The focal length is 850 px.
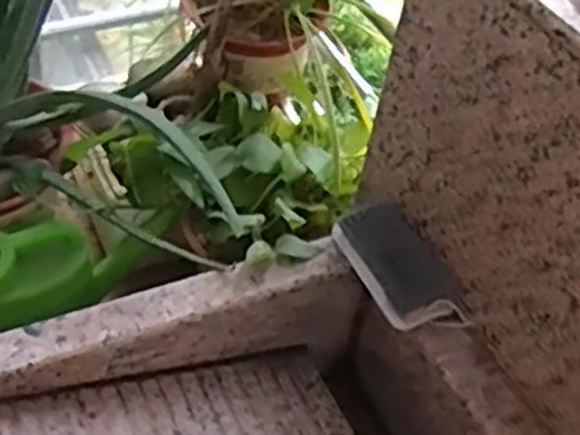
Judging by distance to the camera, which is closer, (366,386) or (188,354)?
(188,354)

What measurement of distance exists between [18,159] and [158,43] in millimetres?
304

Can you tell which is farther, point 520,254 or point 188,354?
point 188,354

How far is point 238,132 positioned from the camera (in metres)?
0.998

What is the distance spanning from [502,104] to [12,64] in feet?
1.678

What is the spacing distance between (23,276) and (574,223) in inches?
22.50

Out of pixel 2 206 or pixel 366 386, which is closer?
pixel 2 206

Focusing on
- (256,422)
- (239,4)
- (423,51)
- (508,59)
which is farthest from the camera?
(239,4)

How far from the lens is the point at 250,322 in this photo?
86.6 centimetres

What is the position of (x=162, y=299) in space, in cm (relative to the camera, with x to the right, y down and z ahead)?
(-12.3, 7.9, 81.0)

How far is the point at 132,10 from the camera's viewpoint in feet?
3.704

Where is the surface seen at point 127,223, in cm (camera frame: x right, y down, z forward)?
(-18.0, 0.7, 92.3)

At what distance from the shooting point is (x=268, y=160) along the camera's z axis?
948 millimetres

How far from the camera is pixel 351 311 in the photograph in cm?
93.6

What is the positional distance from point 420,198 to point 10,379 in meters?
0.426

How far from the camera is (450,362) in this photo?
2.650ft

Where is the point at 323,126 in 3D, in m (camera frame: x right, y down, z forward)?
(0.040, -0.112, 1.037)

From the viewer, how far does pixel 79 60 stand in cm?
114.0

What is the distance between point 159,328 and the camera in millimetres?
799

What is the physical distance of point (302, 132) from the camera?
1.058 meters

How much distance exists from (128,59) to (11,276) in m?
0.403

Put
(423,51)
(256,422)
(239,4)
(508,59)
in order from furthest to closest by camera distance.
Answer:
(239,4)
(256,422)
(423,51)
(508,59)

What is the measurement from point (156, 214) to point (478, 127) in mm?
426
